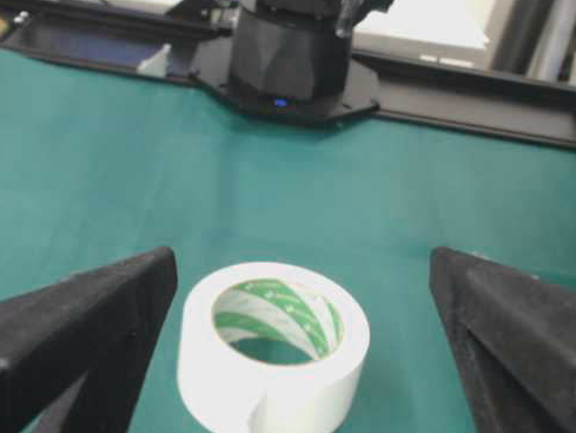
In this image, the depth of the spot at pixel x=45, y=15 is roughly 1.081 m.
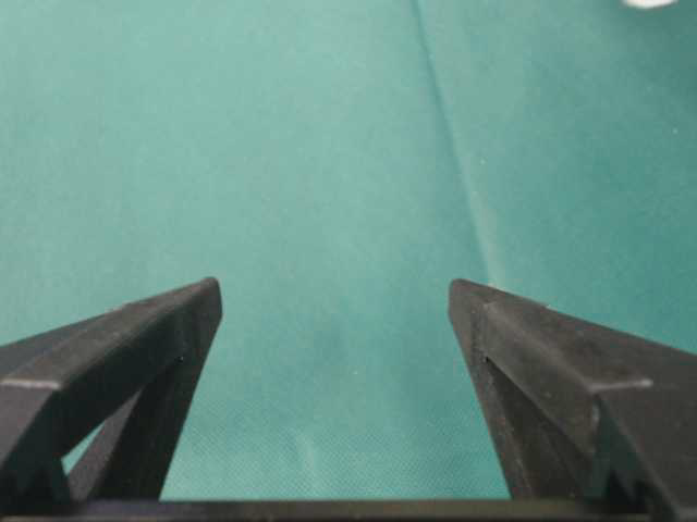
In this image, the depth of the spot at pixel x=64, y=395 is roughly 0.087 m.
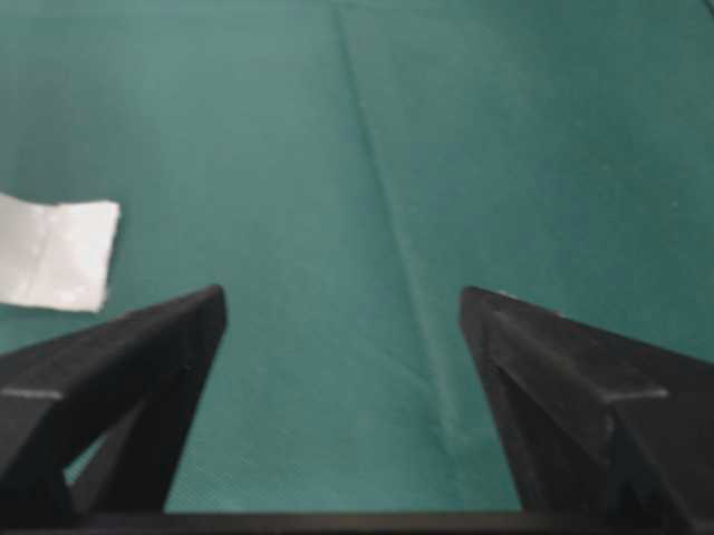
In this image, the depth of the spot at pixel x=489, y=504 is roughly 0.260 m.
